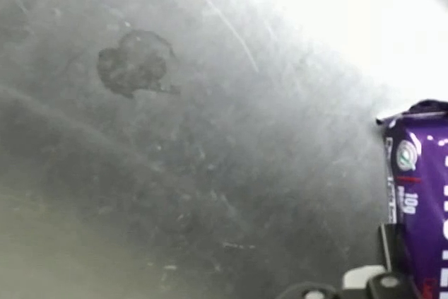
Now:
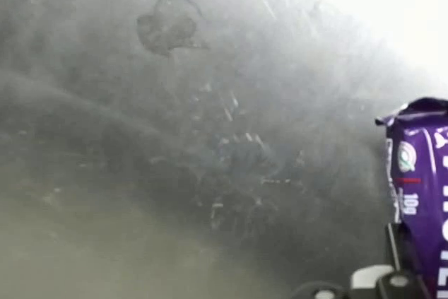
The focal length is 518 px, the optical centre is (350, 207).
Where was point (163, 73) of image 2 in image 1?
[123, 115]
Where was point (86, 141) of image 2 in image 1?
[24, 182]
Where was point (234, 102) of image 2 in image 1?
[201, 155]
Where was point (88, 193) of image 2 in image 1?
[21, 241]
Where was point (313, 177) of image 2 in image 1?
[282, 245]
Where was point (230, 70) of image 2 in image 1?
[200, 119]
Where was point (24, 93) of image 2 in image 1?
out of view
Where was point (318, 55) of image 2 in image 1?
[300, 113]
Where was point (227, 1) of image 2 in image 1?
[205, 44]
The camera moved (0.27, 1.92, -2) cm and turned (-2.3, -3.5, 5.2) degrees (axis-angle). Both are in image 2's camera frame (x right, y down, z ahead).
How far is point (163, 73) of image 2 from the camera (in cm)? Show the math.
Same point in image 1: (123, 115)
Lens distortion: small
With the camera's turn undone = (123, 115) rotated by (2.3, 3.5, -5.2) degrees = (150, 115)
Shift in y = 115 - 73 = 42 px
Pixels from centre = 115 - 207 = -92 px
Depth = (focal length * move down - pixels from centre * move ahead) / shift = (518 * 1.92 - (-92) * (-2)) / 42 = (994.56 - 184) / 42 = 810.56 / 42 = 19.3 cm
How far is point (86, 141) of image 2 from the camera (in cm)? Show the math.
Same point in image 1: (24, 182)
Lens distortion: small
With the camera's turn undone = (24, 182) rotated by (2.3, 3.5, -5.2) degrees = (64, 190)
Shift in y = 190 - 141 = 49 px
Pixels from centre = 190 - 207 = -17 px
Depth = (focal length * move down - pixels from centre * move ahead) / shift = (518 * 1.92 - (-17) * (-2)) / 49 = (994.56 - 34) / 49 = 960.56 / 49 = 19.6 cm
